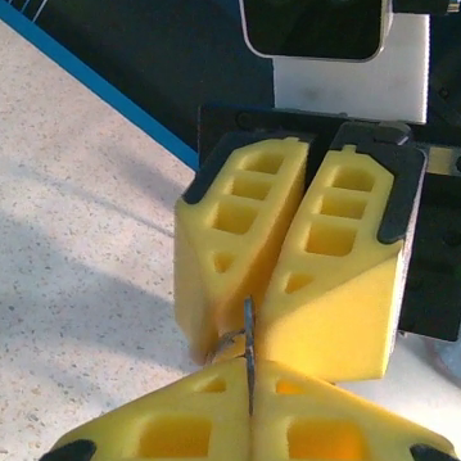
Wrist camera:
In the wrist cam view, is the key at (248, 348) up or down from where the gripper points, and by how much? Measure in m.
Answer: 0.011 meters up
